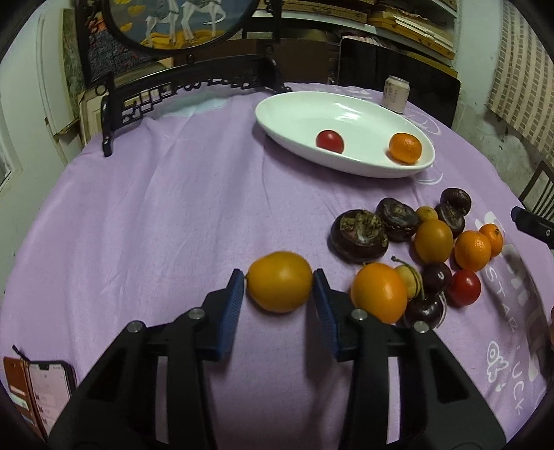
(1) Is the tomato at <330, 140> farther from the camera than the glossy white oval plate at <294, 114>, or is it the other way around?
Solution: The glossy white oval plate
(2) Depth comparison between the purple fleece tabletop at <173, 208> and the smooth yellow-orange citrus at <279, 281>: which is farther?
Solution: The purple fleece tabletop
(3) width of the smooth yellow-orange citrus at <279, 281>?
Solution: About 36 mm
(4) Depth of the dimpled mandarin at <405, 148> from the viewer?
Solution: About 216 mm
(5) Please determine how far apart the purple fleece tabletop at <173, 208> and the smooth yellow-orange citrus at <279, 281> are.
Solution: About 124 mm
